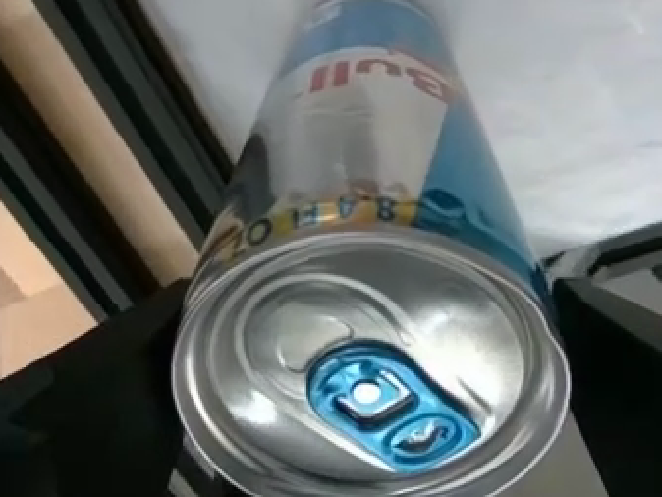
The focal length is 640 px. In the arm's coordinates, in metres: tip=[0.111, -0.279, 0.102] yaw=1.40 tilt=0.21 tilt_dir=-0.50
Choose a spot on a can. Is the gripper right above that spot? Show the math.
Can: at (372, 374)
Going straight down, the gripper lands at: (372, 303)
Gap right in the image ≈ -0.001 m
Gap up in the image ≈ 0.010 m, ignoring height (the point only appears below the landing spot because of the viewpoint)
Image right, in the arm's axes = (cos(yaw), sin(yaw)) = (cos(1.40), sin(1.40)) = (0.170, 0.985)
Image up, in the arm's axes = (-sin(yaw), cos(yaw)) = (-0.985, 0.170)
Move = gap right · image right + gap up · image up = -0.001 · (0.170, 0.985) + 0.010 · (-0.985, 0.170) = (-0.010, 0.001) m
New position = tip + move = (0.111, -0.279) + (-0.010, 0.001) = (0.101, -0.278) m
Length of the move = √((-0.010)² + 0.001²) = 0.010 m
Lined up (within 0.02 m)? 0.010 < 0.02, so yes
